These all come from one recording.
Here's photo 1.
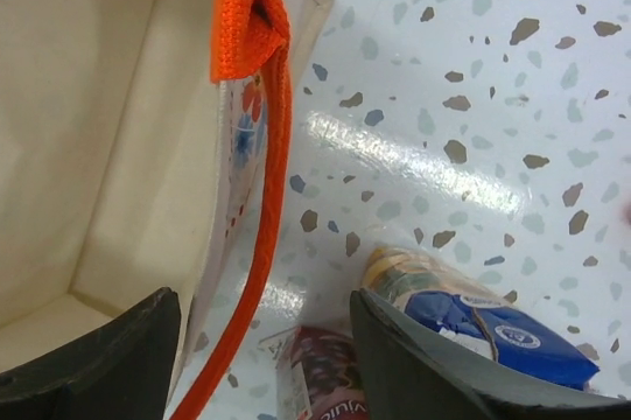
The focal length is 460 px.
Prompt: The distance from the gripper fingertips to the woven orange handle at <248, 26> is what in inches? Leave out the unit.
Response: 3.2

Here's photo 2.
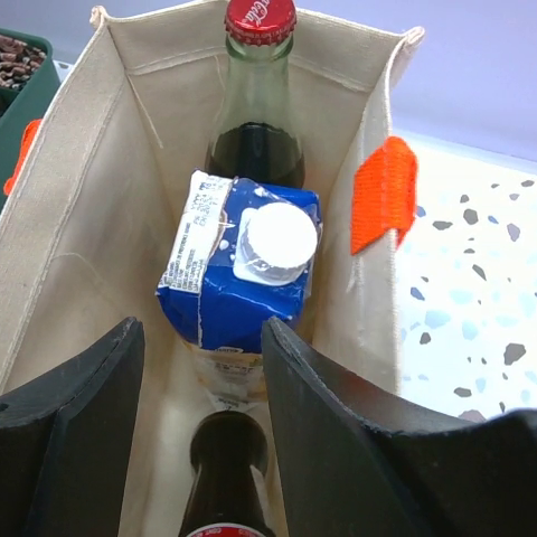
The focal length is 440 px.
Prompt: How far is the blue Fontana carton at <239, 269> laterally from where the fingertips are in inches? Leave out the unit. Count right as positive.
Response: 0.6

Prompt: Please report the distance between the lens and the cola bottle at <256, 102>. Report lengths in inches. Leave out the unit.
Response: 8.1

